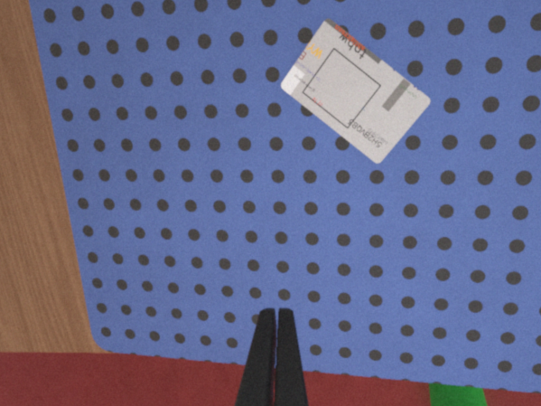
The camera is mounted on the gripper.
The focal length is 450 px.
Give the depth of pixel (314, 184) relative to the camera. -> Its depth is about 31.9 centimeters.
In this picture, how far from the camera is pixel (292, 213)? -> Depth: 32.9 centimeters.
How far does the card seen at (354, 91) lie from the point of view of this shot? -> About 29.3 centimeters.
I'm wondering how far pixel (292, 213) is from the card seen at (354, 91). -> They're about 9.7 centimeters apart.
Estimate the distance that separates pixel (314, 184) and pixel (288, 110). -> Best guess: 5.5 centimeters.
